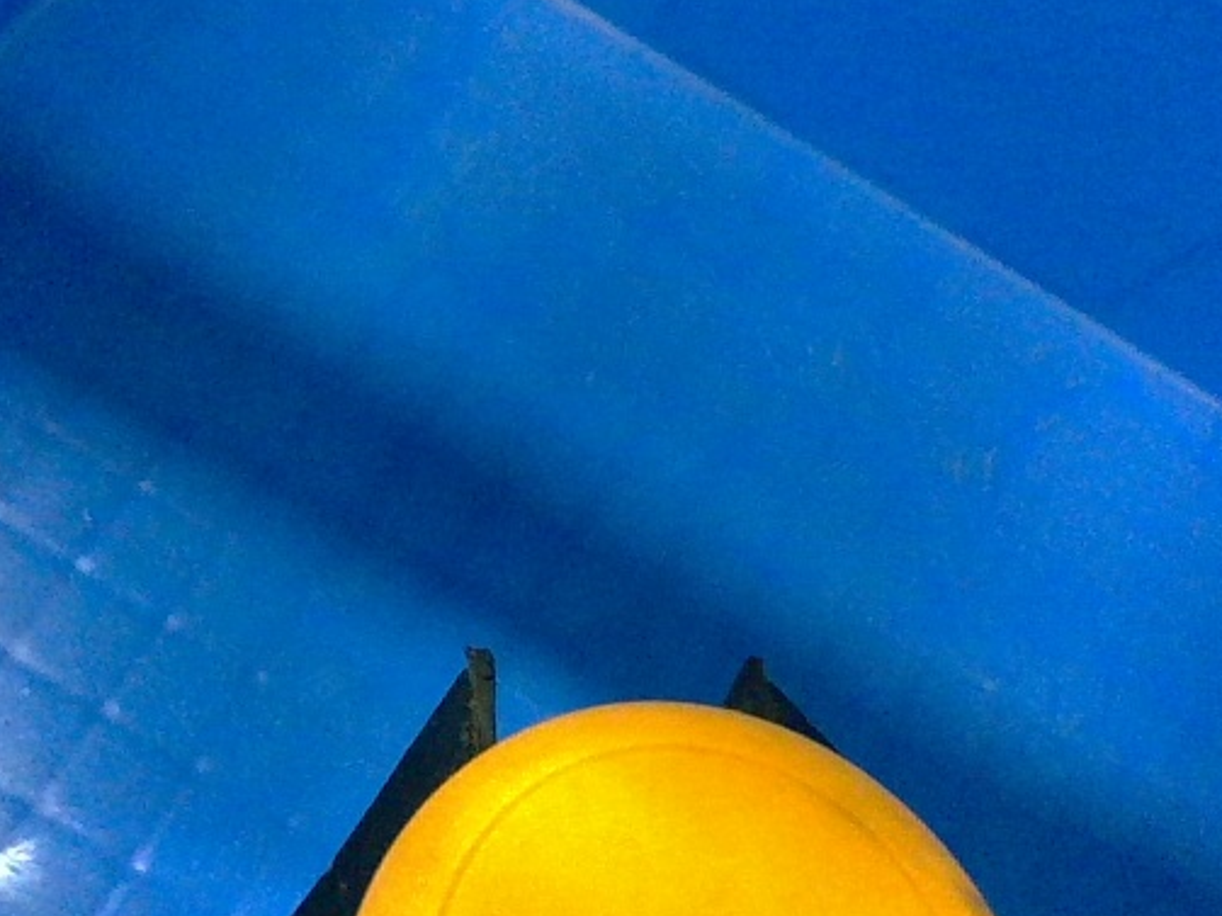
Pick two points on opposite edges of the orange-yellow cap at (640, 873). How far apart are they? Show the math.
Actual size: about 4.0 cm
Opposite edges: (377, 873), (965, 873)
Size in pixels = 965 - 377 = 588 px
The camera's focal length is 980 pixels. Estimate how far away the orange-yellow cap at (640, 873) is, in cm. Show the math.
Depth = focal length * actual size / size in pixels = 980 * 4.0 / 588 = 6.7 cm
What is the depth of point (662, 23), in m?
0.251
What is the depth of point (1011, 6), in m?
0.201
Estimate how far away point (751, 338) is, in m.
0.246
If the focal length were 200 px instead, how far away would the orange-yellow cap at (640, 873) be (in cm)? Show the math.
Depth = focal length * actual size / size in pixels = 200 * 4.0 / 588 = 1.4 cm
